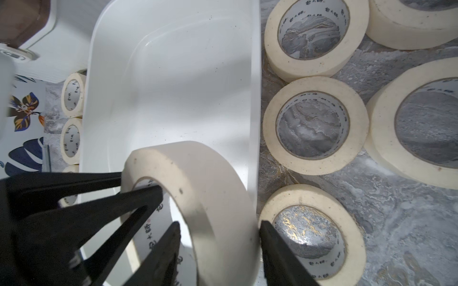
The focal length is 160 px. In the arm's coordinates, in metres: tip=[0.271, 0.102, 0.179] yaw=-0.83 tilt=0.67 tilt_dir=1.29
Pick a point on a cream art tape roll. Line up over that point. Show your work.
Cream art tape roll: pixel (322, 89)
Where the gripper would land: (222, 231)
Offset right in the image ≈ 0.077 m
Offset up in the image ≈ 0.118 m
Image right, in the arm's axes = (cos(yaw), sin(yaw)) = (cos(-0.83), sin(-0.83)) = (0.675, -0.738)
Image up, in the arm's axes = (-sin(yaw), cos(yaw)) = (0.738, 0.675)
Move = offset right * image right + offset up * image up = 0.077 * (0.675, -0.738) + 0.118 * (0.738, 0.675) = (0.139, 0.023) m
New position = tip + move = (0.271, 0.102) + (0.139, 0.023) = (0.410, 0.125) m
Distance to move = sqrt(0.139^2 + 0.023^2) = 0.141 m
Already lined up (within 0.02 m)? 0.141 >= 0.02, so no
